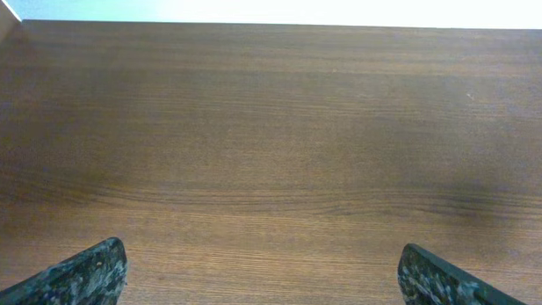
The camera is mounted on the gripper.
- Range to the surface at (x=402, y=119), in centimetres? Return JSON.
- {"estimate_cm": 47.3}
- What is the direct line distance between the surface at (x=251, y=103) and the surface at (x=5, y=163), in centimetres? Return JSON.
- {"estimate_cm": 38.6}
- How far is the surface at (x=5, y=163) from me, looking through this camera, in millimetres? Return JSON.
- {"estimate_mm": 422}
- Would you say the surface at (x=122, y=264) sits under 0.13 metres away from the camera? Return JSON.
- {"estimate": true}
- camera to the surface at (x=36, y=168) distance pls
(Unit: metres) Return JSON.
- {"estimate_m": 0.418}
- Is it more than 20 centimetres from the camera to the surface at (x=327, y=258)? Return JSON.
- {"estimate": true}
